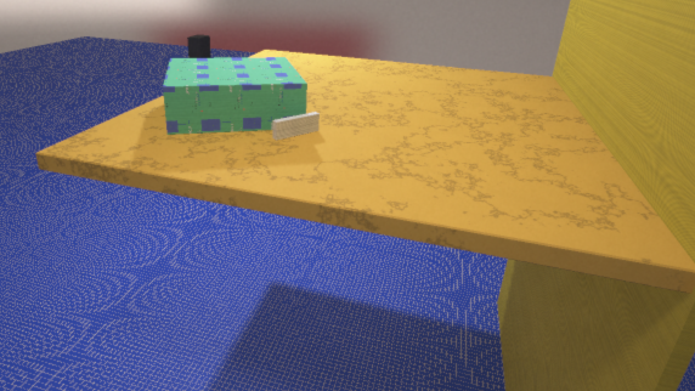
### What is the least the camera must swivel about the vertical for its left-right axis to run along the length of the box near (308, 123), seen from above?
40°

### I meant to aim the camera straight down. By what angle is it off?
62°

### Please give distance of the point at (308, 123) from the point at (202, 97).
0.19 m

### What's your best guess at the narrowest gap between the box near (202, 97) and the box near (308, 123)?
0.01 m

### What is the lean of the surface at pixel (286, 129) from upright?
0°

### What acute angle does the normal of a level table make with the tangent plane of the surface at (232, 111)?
0°

